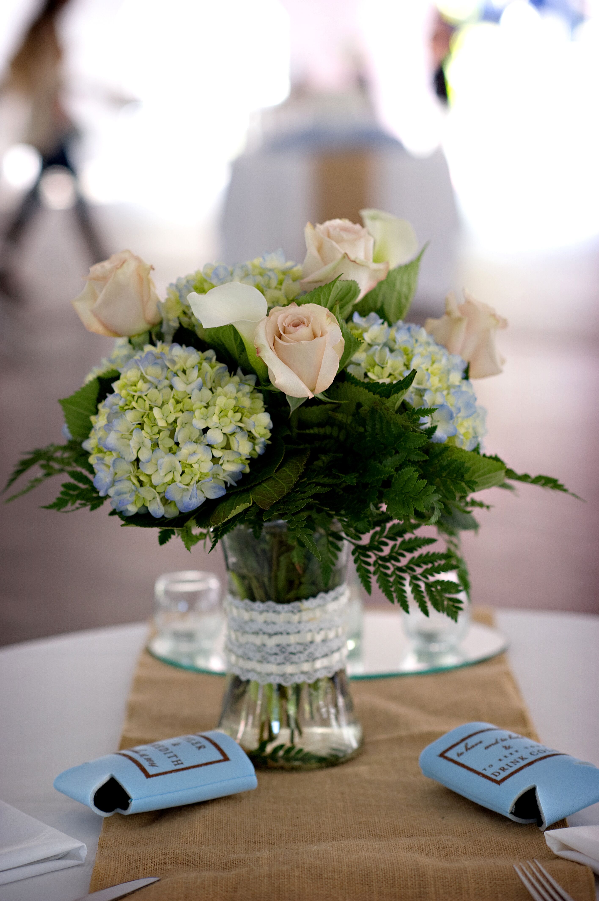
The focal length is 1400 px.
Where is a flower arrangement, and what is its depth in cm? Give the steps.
Pixel: (288, 413)
Endpoints: (85, 381), (563, 489)
Span in pixels = √((563 − 85)² + (489 − 381)²) = 490 px
Real span ≈ 32.6 cm
Depth = focal length × real span ÷ span in pixels = 1400 × 32.6 ÷ 490 = 93.1 cm
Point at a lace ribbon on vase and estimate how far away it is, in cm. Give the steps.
Pixel: (287, 638)
Endpoints: (225, 646), (346, 630)
Span in pixels = √((346 − 225)² + (646 − 630)²) = 122 px
Real span ≈ 8.6 cm
Depth = focal length × real span ÷ span in pixels = 1400 × 8.6 ÷ 122 = 98.7 cm
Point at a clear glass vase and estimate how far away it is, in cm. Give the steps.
Pixel: (279, 705)
Endpoints: (268, 523), (301, 768)
Span in pixels = √((301 − 268)² + (768 − 523)²) = 247 px
Real span ≈ 17.5 cm
Depth = focal length × real span ÷ span in pixels = 1400 × 17.5 ÷ 247 = 99.2 cm
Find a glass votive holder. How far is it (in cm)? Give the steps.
Pixel: (435, 632)
Endpoints: (416, 670), (457, 573)
Span in pixels = √((457 − 416)² + (670 − 573)²) = 105 px
Real span ≈ 8.9 cm
Depth = focal length × real span ÷ span in pixels = 1400 × 8.9 ÷ 105 = 118.7 cm
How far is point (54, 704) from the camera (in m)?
1.089
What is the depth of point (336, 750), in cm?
99.4
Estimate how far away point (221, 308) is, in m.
0.885
